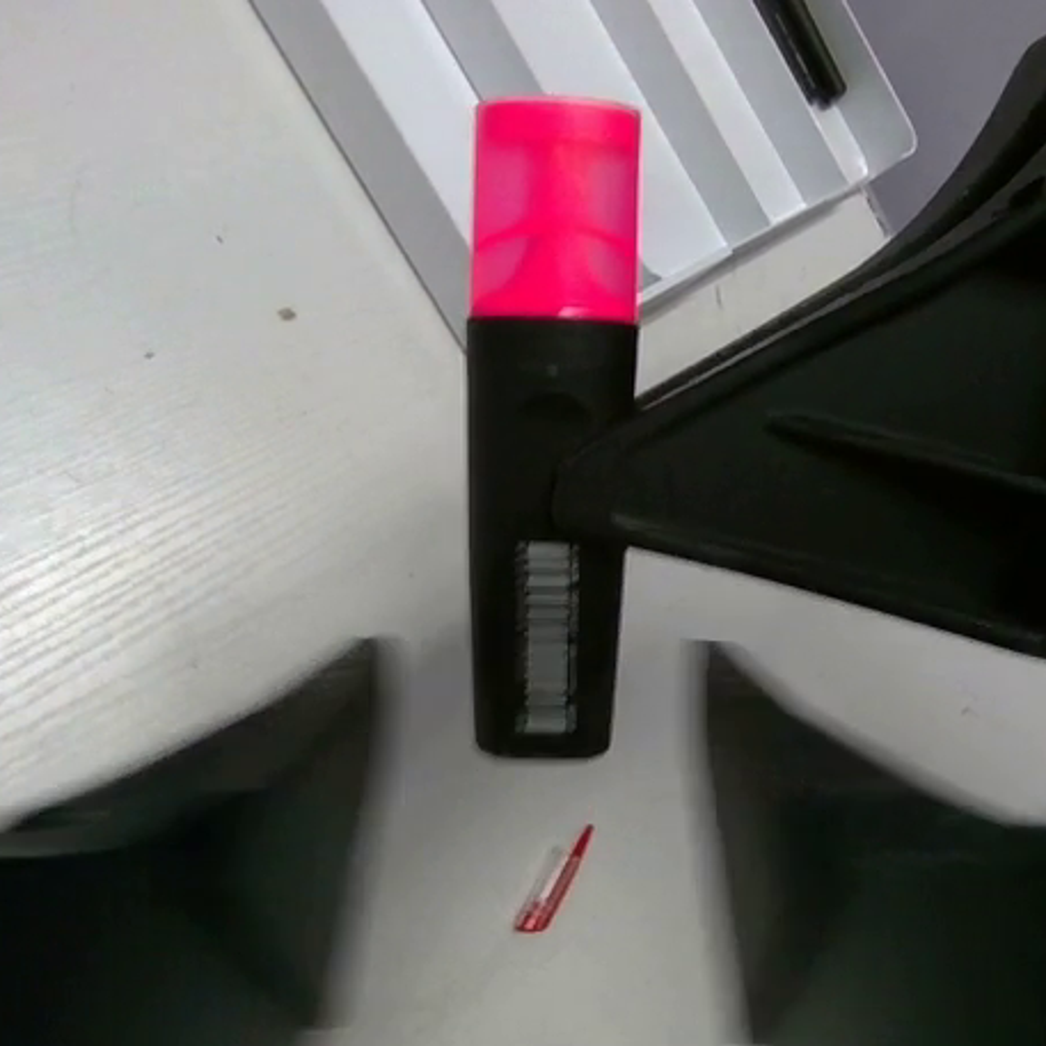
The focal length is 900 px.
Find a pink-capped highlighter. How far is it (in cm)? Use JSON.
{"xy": [555, 230], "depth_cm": 13.5}
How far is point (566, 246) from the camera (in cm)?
13.6
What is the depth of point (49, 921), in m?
0.051
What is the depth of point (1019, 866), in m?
0.039
